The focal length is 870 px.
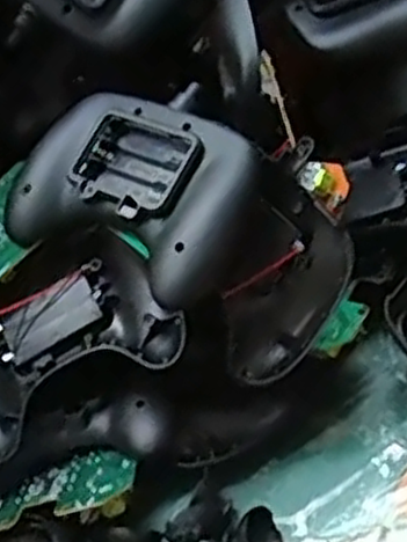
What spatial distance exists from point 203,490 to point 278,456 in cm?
4.6

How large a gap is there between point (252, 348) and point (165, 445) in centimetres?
6.3

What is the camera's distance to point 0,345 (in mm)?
447

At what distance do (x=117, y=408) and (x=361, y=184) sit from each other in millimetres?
183

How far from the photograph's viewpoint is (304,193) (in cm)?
42.0

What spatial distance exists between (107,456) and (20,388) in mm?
55

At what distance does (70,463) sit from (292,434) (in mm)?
113

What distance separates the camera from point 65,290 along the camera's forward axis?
0.45 m

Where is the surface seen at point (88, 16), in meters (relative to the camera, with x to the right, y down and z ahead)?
(-0.058, -0.129, 0.435)

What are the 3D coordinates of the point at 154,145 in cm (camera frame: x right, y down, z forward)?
(-2.3, -6.1, 41.8)

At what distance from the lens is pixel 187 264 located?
0.38m

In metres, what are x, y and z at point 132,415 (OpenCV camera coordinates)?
(-0.035, 0.071, 0.444)

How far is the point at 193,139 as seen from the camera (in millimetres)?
410

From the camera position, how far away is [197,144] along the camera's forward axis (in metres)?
0.41

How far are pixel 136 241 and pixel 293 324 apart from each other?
0.09 meters

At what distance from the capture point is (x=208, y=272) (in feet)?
1.26

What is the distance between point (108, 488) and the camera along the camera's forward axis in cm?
41.8

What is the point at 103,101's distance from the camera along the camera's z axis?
0.43 meters
